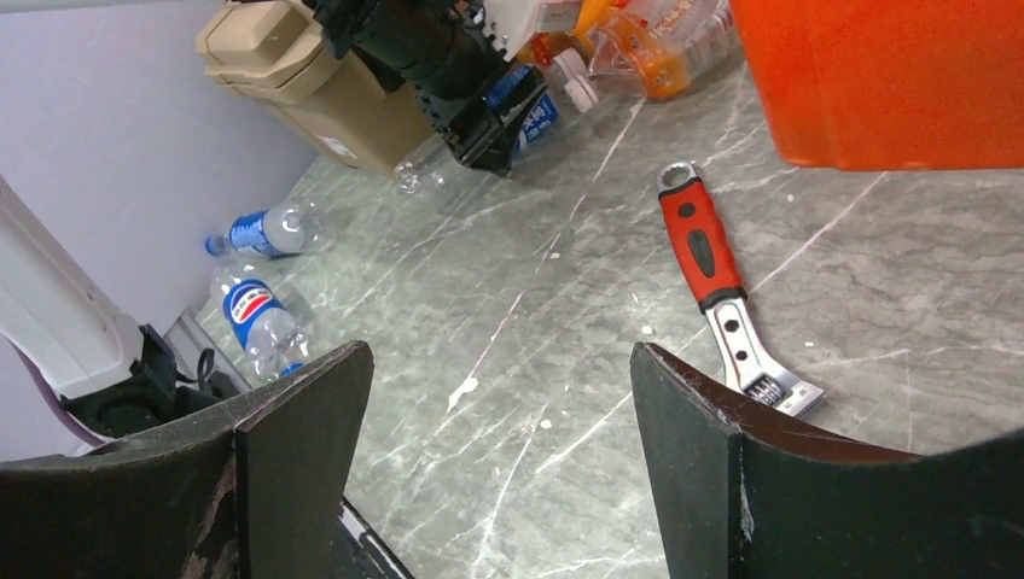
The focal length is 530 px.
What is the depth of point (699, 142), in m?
0.417
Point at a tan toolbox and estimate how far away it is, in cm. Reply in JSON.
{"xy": [364, 126], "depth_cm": 53.3}
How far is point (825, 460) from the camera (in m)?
0.063
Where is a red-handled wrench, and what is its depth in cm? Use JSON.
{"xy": [758, 376], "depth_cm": 29.4}
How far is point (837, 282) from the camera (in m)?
0.308
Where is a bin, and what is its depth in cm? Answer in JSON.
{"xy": [890, 77], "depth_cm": 26.8}
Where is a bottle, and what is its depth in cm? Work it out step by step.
Pixel: (272, 337)
Edge pixels: (234, 333), (280, 303)
Size in pixels = sqrt((280 - 234)^2 + (333 - 303)^2) = 55 px
Physical size ≈ 5.9 cm
Depth = focal length * physical size / size in pixels = 530 * 5.9 / 55 = 56.9 cm
